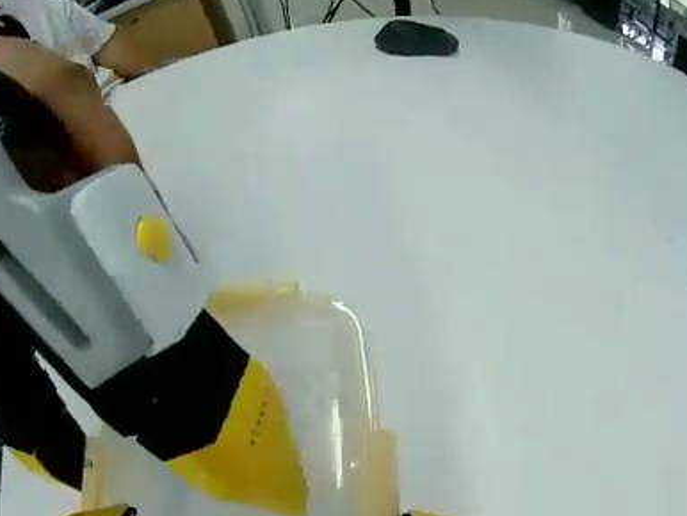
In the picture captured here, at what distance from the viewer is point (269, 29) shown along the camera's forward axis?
1628 mm

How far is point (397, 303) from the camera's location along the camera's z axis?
0.717 ft

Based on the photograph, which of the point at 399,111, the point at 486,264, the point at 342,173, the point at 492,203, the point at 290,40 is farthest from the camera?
the point at 290,40

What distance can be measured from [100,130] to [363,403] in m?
0.17

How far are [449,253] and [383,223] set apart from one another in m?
0.05

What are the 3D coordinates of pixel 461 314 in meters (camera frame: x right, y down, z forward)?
(0.070, 0.030, 0.211)

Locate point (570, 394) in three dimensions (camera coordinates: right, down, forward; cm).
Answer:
(13.5, 6.8, 17.8)

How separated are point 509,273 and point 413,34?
1.081 ft

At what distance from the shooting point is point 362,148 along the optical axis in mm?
302

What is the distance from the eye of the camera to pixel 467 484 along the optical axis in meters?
0.16

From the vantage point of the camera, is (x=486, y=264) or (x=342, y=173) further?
(x=342, y=173)

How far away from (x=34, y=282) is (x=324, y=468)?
0.17 meters

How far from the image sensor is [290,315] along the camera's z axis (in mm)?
218

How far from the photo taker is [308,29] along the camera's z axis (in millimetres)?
491

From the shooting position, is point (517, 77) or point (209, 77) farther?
point (209, 77)

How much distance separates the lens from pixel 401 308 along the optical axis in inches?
8.53

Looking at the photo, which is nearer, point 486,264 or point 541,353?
point 541,353

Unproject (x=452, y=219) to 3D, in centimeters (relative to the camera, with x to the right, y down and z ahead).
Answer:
(7.6, -2.8, 25.1)

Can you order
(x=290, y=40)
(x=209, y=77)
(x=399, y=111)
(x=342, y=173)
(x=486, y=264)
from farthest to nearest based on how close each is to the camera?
(x=290, y=40), (x=209, y=77), (x=399, y=111), (x=342, y=173), (x=486, y=264)

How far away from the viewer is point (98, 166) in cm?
6.1

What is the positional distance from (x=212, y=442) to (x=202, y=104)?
1.350 feet

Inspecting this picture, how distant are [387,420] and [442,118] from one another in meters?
0.26

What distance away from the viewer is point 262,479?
0.07 metres
